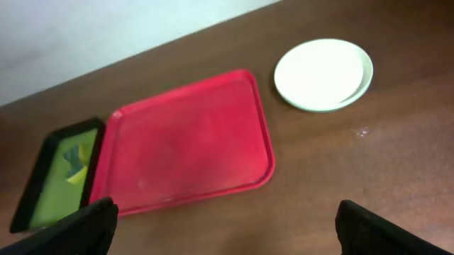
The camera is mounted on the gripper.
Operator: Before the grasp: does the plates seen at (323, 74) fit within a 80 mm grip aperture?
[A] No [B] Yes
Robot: A
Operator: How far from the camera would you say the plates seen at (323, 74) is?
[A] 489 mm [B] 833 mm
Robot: A
